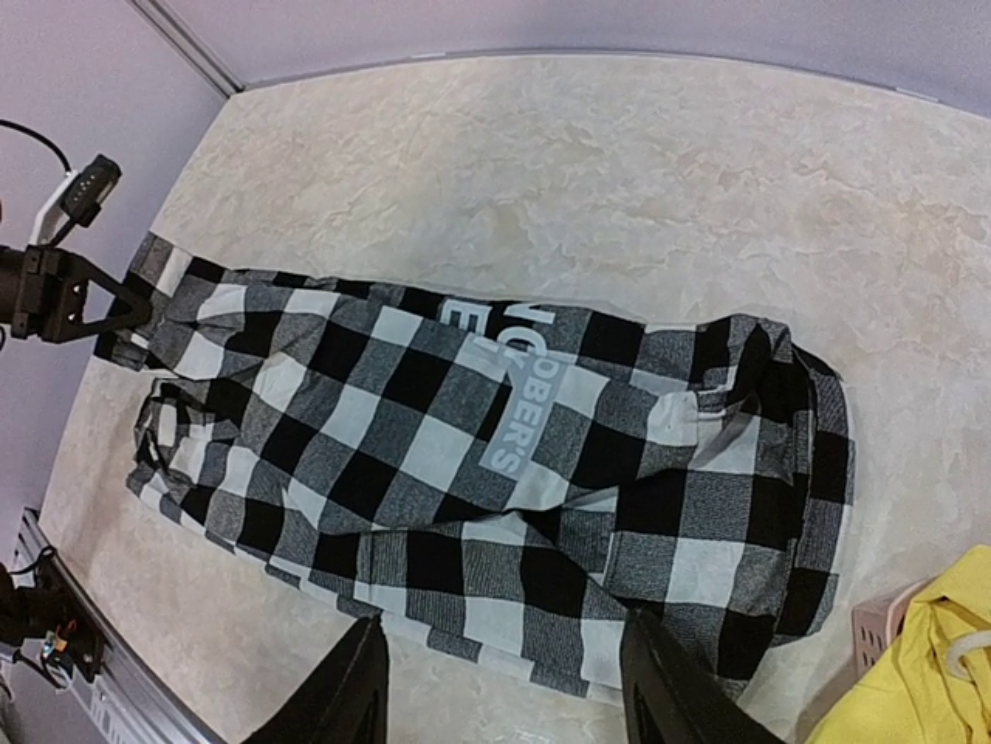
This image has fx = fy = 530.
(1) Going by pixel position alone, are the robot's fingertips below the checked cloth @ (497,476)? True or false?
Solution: True.
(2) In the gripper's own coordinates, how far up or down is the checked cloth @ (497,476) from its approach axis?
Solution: Down 9.8 cm.
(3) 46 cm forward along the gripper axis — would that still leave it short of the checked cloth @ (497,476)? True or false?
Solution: False.
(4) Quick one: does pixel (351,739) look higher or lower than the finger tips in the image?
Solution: Lower.
